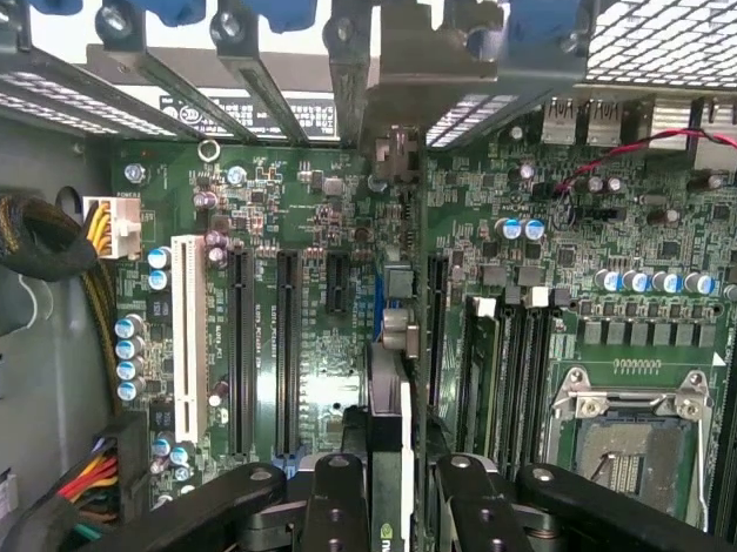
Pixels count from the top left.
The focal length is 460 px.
Prompt: Compute the depth of the gpu at (388, 432) in camera coordinates. Answer in a sentence.
Response: Its depth is about 0.128 metres.

Prompt: Compute the depth of point (533, 495) in camera coordinates. Answer in a sentence.
Response: Its depth is about 0.096 metres.

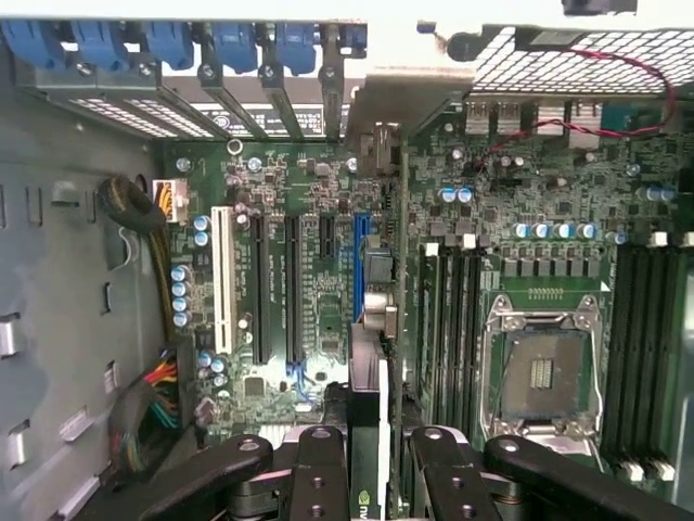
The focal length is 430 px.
Prompt: Compute the depth of the motherboard at (316, 217) in camera coordinates. Answer in a sentence.
Response: Its depth is about 0.256 metres.

Prompt: Compute the depth of point (196, 218) in camera coordinates. Answer in a sentence.
Response: Its depth is about 0.247 metres.

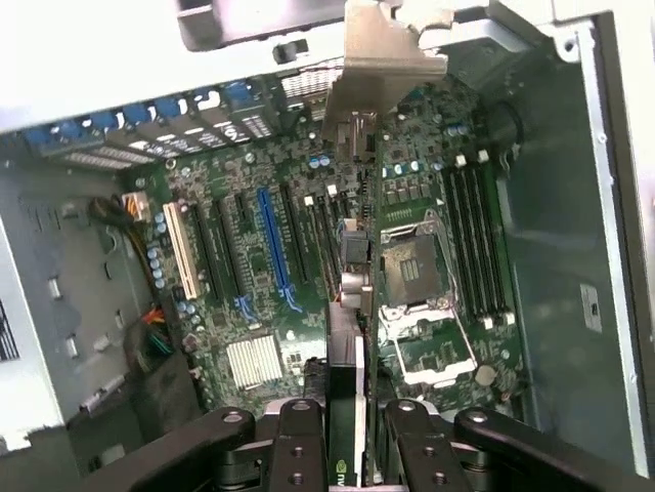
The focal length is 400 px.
Prompt: Compute the depth of the open case at (558, 257) in camera coordinates. Answer in a sentence.
Response: Its depth is about 0.286 metres.

Prompt: Compute the depth of point (553, 343) in camera coordinates. Answer in a sentence.
Response: Its depth is about 0.322 metres.

